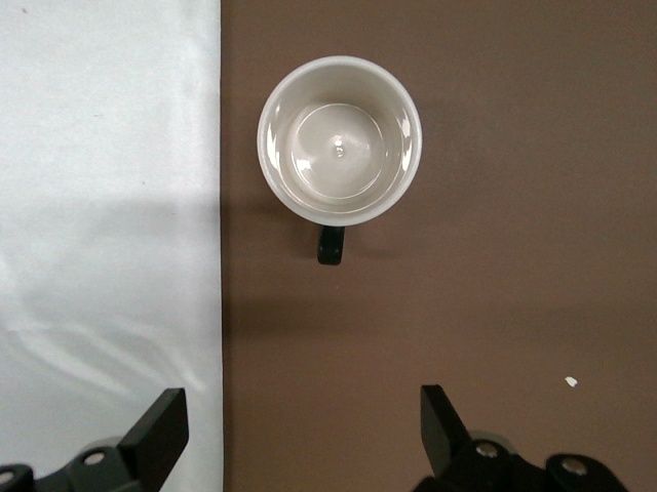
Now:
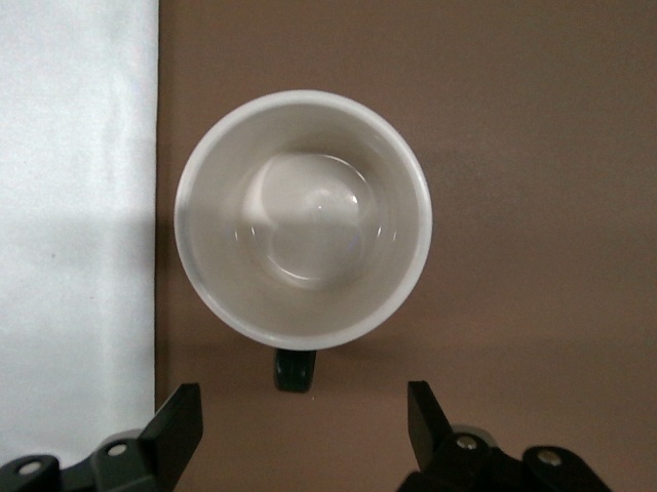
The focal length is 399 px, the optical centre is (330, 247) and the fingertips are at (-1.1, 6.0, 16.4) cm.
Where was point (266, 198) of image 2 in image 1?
[302, 135]
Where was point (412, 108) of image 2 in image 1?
[411, 68]
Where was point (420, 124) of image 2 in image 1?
[416, 80]
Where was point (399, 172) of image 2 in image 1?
[401, 111]
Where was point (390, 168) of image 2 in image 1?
[395, 112]
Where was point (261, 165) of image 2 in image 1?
[300, 111]
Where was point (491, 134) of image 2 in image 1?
[469, 88]
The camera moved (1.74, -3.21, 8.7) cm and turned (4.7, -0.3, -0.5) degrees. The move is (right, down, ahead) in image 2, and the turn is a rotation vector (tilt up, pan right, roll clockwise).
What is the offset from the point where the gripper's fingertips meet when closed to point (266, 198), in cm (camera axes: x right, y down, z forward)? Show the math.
In image 1: (302, 135)
Lens distortion: small
Corrected for the turn = (302, 135) rotated by (-4.7, 0.3, 0.5) degrees = (305, 169)
Parallax in x = 305 - 266 = 39 px
Pixels from centre = 305 - 330 = -25 px
Depth = (focal length * move right - pixels from centre * move ahead) / parallax = (399 * 1.74 - (-25) * 8.7) / 39 = (694.26 - (-217.5)) / 39 = 911.76 / 39 = 23.4 cm
Right of the camera = (x - centre x) * depth / focal length = (266 - 330) * 23.4 / 399 = -3.8 cm
Down from the camera = (y - centre y) * depth / focal length = (198 - 247) * 23.4 / 399 = -2.9 cm
From the fingertips = (right, down, depth) - fingertips = (-3.8, -2.9, 23.4) - (-1.1, 6.0, 16.4) = (-2.7, -8.9, 7.0) cm
Would closing now pinch that exact spot? no
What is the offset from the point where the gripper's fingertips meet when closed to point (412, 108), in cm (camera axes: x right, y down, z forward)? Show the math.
In image 1: (411, 68)
Lens distortion: small
Corrected for the turn = (411, 68) rotated by (-4.7, 0.3, 0.5) degrees = (412, 107)
Parallax in y = 107 - 108 = -1 px, too small to triangulate
Depth by eye ≈ 22.1 cm
Right of the camera = (x - centre x) * depth / focal length = (412 - 330) * 22.1 / 399 = 4.5 cm
Down from the camera = (y - centre y) * depth / focal length = (108 - 247) * 22.1 / 399 = -7.7 cm
From the fingertips = (right, down, depth) - fingertips = (4.5, -7.7, 22.1) - (-1.1, 6.0, 16.4) = (5.6, -13.7, 5.7) cm
Would closing now pinch that exact spot? no
